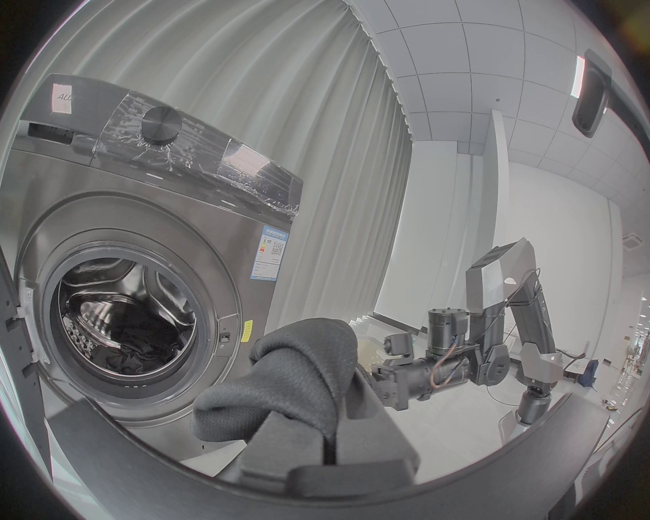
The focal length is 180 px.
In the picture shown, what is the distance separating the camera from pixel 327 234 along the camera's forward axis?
1.172 metres

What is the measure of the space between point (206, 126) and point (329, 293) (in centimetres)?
129.8

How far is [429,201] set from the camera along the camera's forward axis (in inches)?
87.89

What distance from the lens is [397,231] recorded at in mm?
2419

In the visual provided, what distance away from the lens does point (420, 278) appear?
2.213 m

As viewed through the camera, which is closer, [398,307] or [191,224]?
[191,224]

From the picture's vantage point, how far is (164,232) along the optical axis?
0.201 metres

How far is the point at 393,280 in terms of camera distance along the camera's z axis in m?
2.377

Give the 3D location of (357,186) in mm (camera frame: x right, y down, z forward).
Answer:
(257, -580, 1309)

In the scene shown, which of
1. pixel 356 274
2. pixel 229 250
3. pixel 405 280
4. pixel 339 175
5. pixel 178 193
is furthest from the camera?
pixel 405 280

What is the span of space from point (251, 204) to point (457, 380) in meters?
0.432

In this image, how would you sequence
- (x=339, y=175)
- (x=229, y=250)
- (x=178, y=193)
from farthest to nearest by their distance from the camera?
1. (x=339, y=175)
2. (x=229, y=250)
3. (x=178, y=193)

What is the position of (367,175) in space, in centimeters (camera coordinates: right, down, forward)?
(36.7, -72.1, 139.5)

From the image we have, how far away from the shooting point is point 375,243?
6.119 ft

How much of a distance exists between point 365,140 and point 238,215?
4.561ft

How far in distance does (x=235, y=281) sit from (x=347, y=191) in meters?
1.106

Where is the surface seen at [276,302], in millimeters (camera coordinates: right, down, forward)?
(-280, 251, 988)

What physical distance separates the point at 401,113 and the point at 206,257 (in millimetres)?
2738

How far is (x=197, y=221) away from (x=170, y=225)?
0.041 m

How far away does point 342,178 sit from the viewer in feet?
3.729

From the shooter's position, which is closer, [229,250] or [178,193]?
[178,193]

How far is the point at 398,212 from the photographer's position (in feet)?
7.628

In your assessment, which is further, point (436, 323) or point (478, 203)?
point (478, 203)
